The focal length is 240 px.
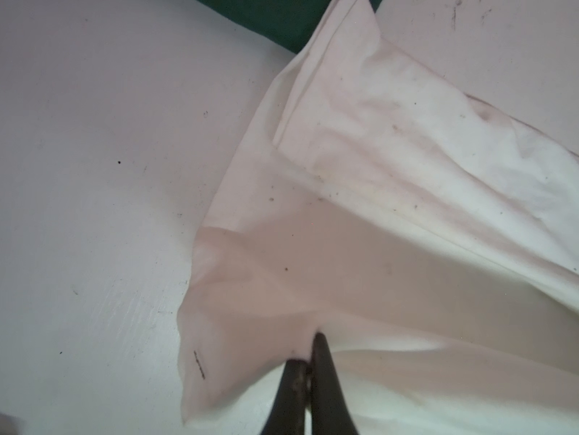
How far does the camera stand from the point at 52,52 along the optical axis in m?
0.167

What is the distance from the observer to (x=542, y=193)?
188 millimetres

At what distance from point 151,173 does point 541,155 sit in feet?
0.995

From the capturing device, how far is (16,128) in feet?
0.548

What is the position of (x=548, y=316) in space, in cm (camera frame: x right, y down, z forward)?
(21.5, 7.7, 19.0)

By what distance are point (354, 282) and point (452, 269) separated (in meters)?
0.080

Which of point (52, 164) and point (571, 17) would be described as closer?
point (52, 164)

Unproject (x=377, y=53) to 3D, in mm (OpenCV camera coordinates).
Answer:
(65, -113, 173)

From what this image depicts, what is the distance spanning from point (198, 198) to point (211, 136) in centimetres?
4.2

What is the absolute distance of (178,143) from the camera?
17.3 centimetres

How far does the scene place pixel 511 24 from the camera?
186 millimetres

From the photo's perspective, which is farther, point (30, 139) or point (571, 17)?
point (571, 17)

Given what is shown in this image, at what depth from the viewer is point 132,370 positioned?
17.5cm

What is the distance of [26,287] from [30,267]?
0.012 m

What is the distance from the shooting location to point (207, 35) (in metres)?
0.172

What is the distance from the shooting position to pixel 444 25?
0.597 feet

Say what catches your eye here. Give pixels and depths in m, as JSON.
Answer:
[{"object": "folded dark green t-shirt", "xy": [277, 18], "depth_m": 0.152}]
